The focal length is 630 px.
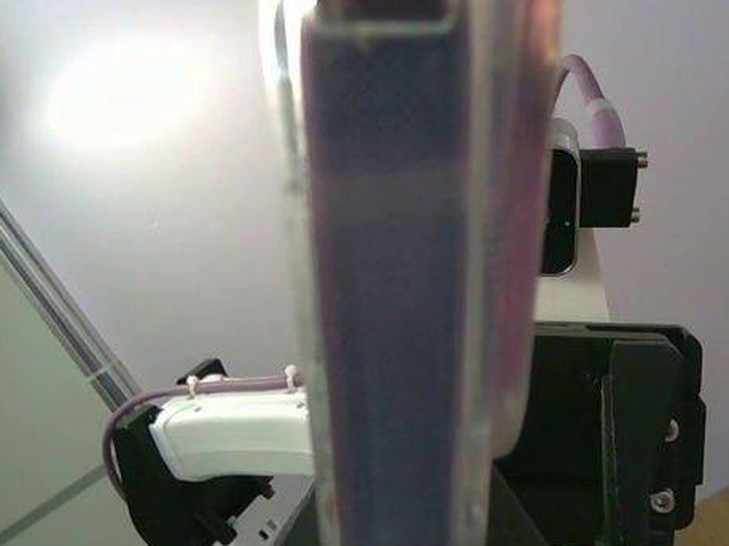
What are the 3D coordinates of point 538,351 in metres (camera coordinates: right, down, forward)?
(0.051, 0.023, 0.179)

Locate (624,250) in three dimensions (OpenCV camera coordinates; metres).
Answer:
(0.295, -0.025, 0.687)

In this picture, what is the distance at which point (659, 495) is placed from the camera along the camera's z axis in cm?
18.2

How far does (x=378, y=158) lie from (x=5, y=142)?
2.792 ft

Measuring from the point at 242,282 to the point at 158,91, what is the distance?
24.1 cm

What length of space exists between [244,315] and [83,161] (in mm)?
264

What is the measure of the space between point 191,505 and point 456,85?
1.507 ft

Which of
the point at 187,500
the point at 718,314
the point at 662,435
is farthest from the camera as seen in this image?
the point at 718,314

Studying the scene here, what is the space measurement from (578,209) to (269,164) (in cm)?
57.4

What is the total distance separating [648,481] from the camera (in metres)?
0.173

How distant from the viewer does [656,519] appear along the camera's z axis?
0.180m

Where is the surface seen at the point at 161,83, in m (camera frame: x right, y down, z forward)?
(-0.233, -0.219, 0.727)

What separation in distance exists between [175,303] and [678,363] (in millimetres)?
676

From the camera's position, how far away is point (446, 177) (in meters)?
0.047

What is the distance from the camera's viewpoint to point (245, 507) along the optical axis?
0.474 meters

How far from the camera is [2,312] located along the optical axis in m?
0.836

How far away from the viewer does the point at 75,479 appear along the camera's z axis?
0.872 metres

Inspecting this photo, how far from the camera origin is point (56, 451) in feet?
2.855

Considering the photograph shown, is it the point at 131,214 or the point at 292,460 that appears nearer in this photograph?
the point at 292,460

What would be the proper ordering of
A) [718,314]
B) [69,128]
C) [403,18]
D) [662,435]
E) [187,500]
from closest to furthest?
[403,18], [662,435], [187,500], [718,314], [69,128]

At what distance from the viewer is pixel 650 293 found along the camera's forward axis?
2.267 feet

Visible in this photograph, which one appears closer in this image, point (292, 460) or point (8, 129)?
point (292, 460)

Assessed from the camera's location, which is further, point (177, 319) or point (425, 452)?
point (177, 319)
